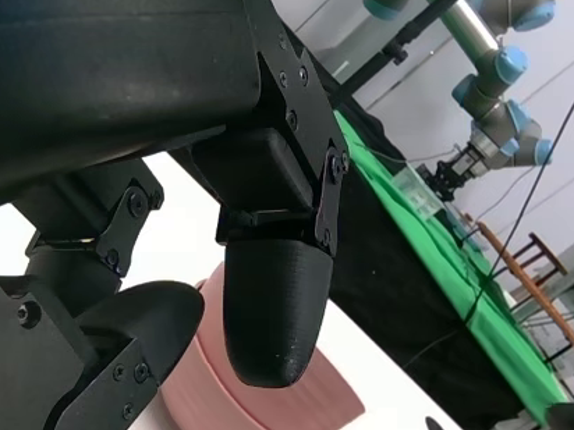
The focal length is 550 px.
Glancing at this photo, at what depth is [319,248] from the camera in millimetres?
136

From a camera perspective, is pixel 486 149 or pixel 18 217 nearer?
pixel 18 217

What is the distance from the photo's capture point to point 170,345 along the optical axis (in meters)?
0.12

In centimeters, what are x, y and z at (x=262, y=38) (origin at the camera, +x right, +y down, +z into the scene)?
(-0.5, -3.4, 11.0)

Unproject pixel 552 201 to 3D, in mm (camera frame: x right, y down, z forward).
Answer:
(957, -48, 2022)

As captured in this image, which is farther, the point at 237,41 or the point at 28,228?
the point at 28,228

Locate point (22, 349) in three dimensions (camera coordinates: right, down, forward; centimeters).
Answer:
(-4.2, 2.1, 8.5)

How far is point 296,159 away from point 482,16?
1.80m

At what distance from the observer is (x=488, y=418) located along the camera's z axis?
1116 mm

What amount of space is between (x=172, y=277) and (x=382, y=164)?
0.84 m

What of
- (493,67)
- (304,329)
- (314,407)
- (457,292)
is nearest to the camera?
(304,329)

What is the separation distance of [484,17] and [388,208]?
104.6cm

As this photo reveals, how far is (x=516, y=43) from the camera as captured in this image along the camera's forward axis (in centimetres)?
188.5

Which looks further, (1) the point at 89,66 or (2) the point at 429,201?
(2) the point at 429,201

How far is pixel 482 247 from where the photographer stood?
1816 mm

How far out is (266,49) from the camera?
4.39 inches

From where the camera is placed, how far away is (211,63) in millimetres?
82

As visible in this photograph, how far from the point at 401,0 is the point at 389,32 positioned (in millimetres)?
150

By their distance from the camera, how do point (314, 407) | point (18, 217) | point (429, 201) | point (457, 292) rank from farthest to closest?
point (429, 201)
point (457, 292)
point (18, 217)
point (314, 407)

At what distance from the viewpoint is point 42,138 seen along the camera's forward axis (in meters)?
0.06

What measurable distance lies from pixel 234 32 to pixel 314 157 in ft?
0.15

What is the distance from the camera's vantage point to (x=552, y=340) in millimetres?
1391
